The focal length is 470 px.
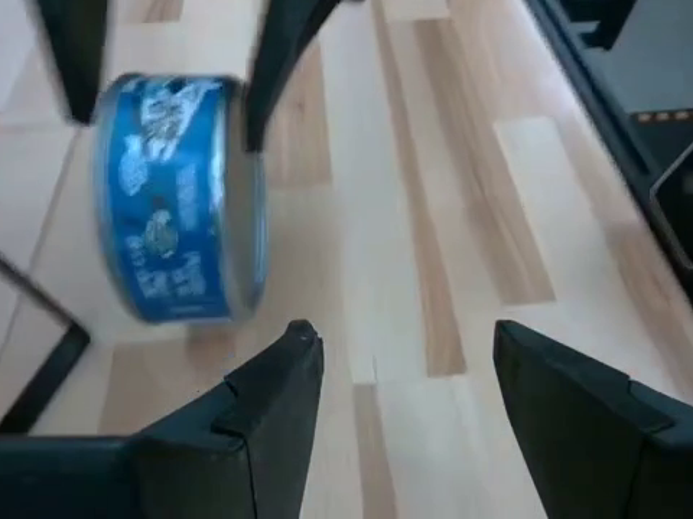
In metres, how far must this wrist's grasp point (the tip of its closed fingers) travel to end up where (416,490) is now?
0.069

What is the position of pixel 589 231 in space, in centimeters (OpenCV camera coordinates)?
(10.9, -1.3, 20.5)

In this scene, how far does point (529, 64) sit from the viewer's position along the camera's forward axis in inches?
10.78

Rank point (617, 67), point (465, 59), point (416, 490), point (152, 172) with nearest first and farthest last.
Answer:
1. point (152, 172)
2. point (416, 490)
3. point (465, 59)
4. point (617, 67)

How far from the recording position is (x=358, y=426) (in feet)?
0.532

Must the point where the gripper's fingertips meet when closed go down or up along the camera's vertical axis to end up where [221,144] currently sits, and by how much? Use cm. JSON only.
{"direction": "up", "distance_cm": 5.2}

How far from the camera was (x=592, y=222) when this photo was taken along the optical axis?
0.681 ft

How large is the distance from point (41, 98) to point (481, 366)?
271mm

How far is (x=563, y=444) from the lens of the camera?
0.244ft

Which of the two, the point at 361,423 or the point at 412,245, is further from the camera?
the point at 412,245

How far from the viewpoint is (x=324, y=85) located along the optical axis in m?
0.266

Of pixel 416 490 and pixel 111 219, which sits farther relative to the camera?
pixel 416 490

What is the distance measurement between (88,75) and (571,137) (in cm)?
21.7

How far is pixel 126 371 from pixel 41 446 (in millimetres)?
154

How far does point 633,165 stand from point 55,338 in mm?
270

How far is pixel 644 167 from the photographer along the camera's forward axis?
0.223 meters

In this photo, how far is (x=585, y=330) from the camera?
17.9cm

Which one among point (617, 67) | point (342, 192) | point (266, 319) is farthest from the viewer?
point (617, 67)

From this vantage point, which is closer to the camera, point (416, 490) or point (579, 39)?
point (416, 490)

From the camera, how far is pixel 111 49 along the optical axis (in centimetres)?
28.9

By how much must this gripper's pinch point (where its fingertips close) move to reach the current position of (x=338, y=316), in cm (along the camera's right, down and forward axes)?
(-1.8, 0.3, 7.7)

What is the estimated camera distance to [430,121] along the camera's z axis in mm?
247

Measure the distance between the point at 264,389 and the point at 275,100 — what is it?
4.25 inches

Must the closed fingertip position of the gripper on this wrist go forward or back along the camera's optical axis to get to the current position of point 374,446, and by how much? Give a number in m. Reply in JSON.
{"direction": "forward", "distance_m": 0.049}

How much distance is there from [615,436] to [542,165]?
19.2 cm

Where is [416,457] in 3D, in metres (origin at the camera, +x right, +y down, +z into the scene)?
(0.024, 0.067, 0.155)

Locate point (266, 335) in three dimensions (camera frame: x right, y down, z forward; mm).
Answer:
(-31, 29, 182)
